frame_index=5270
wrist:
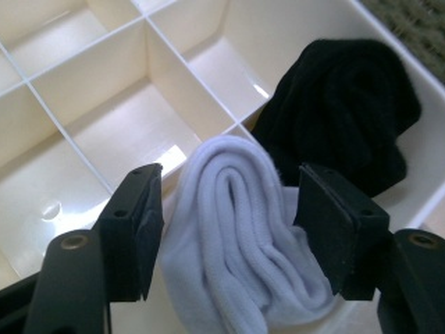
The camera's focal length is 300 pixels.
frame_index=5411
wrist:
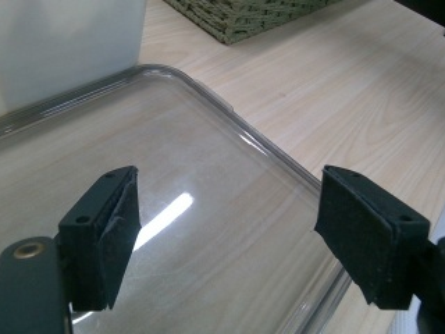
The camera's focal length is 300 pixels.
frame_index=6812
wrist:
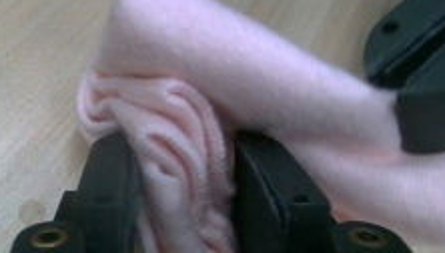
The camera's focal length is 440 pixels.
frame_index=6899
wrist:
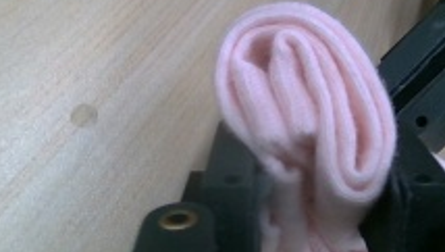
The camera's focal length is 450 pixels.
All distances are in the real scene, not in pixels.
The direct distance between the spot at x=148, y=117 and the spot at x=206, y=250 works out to 6.2 centimeters.
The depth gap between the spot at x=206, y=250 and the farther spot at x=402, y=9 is 12.0 centimeters.
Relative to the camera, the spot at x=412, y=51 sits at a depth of 11.8 centimeters.
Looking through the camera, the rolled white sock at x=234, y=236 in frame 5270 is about 9.5 centimeters away.
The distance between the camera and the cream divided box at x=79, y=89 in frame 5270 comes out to 13.8 centimeters.
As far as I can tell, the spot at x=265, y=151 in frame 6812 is 8.0 centimeters from the camera.
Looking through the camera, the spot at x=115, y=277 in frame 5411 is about 7.5 centimeters away.
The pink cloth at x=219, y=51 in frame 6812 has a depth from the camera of 7.5 centimeters.
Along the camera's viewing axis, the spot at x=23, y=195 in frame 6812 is 9.8 centimeters out.
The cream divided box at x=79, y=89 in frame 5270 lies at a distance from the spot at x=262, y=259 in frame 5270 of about 11.2 centimeters.
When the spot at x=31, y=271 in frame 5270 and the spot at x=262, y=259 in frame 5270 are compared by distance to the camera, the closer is the spot at x=262, y=259 in frame 5270.
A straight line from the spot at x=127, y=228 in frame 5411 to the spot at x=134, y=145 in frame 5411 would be 11.5 centimeters long.
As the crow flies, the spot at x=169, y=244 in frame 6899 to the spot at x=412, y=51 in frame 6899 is 8.8 centimeters.
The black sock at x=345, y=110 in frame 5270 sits 11.2 centimeters from the camera.
